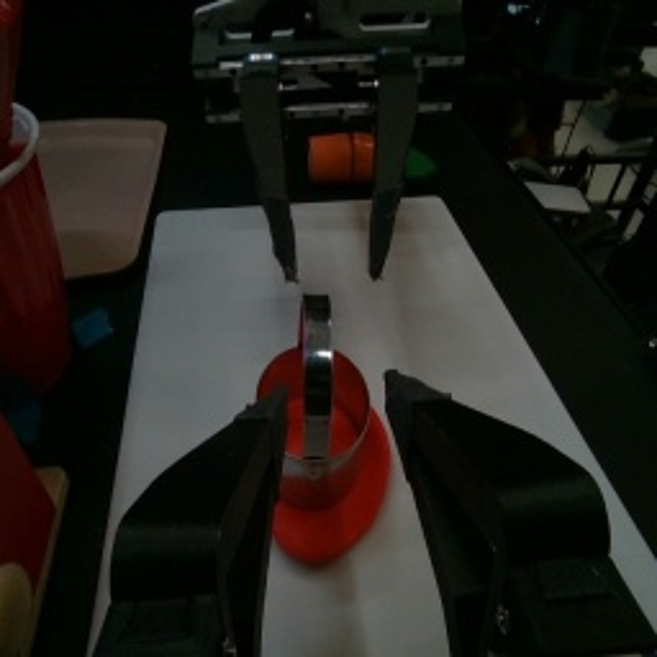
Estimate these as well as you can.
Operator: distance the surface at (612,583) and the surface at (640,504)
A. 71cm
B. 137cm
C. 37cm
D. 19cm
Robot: D.
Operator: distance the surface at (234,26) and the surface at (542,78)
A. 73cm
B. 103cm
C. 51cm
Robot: C.
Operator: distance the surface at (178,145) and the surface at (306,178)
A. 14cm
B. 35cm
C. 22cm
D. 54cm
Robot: A.
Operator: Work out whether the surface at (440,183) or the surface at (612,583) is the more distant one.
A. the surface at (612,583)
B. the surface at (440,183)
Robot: B.
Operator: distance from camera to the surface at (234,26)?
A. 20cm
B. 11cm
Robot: A.
